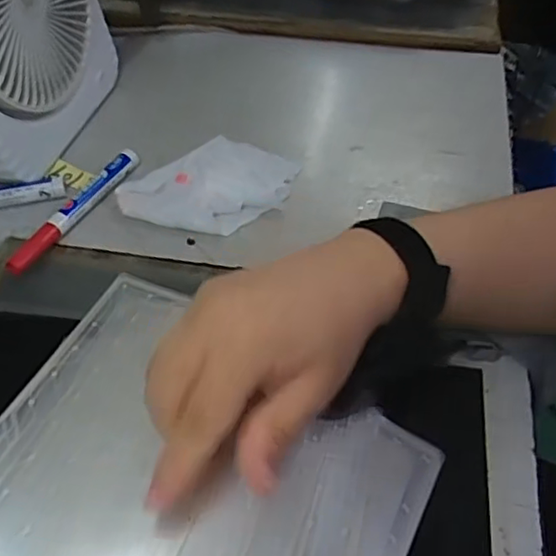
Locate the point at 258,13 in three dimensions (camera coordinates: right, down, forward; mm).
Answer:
(-24, -324, 732)

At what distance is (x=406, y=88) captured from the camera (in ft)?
1.967

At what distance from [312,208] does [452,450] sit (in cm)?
21.9

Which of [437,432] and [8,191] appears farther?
[8,191]

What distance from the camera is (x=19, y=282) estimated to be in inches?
17.31

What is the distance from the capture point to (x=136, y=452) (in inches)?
12.19

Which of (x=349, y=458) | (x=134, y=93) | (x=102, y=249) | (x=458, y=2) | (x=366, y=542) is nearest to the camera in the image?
(x=366, y=542)

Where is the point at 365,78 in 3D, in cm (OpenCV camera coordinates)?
(8.9, -20.3, 61.0)

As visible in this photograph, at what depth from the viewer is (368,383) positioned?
0.360m

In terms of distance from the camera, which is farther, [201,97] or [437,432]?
[201,97]

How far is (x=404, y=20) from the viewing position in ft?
2.262

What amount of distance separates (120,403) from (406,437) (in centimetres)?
15.9

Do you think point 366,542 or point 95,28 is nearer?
point 366,542

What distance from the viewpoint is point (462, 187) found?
495 mm

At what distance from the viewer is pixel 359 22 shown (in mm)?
702

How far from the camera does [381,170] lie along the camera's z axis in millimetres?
513

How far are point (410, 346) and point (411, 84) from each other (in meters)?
0.332

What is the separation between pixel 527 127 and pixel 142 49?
2.791ft

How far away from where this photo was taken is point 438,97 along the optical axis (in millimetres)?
587

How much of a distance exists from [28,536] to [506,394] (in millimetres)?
270

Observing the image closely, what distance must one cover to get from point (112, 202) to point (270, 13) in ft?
1.233

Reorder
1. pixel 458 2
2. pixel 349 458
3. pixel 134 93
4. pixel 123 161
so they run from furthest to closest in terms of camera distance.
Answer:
pixel 458 2 → pixel 134 93 → pixel 123 161 → pixel 349 458

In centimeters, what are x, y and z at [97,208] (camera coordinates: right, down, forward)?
(-14.5, -5.6, 49.2)
